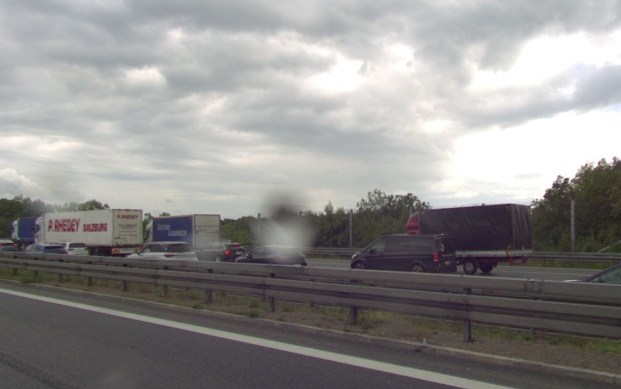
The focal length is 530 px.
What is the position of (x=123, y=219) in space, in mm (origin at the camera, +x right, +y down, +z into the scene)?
(-14755, 1995, 42901)

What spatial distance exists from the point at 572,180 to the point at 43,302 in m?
68.4

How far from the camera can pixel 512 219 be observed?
2336 cm

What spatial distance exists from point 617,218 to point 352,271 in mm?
54970

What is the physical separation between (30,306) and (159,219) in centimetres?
3528

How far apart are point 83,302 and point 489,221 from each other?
1801 cm

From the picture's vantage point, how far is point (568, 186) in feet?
199

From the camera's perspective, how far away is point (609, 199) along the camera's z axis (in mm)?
53092

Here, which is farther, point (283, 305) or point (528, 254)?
point (528, 254)

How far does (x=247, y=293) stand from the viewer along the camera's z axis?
9.49m

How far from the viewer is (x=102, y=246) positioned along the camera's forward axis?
143 feet

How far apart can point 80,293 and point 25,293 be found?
1872mm

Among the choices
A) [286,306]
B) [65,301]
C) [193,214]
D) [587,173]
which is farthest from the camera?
[587,173]

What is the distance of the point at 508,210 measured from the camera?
23.2 meters

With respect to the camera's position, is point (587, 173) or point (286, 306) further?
point (587, 173)

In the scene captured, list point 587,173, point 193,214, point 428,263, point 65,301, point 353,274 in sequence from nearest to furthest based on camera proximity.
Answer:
point 353,274 → point 65,301 → point 428,263 → point 193,214 → point 587,173

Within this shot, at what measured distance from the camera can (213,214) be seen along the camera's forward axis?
1707 inches

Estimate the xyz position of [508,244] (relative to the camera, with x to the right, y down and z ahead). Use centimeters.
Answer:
(901, 219, 2332)

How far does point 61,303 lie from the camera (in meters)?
11.9

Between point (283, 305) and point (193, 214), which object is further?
point (193, 214)

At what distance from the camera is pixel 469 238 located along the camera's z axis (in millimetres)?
24650

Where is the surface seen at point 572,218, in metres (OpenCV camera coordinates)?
(16.12, 1.44, 31.50)

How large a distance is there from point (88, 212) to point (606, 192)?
5202cm
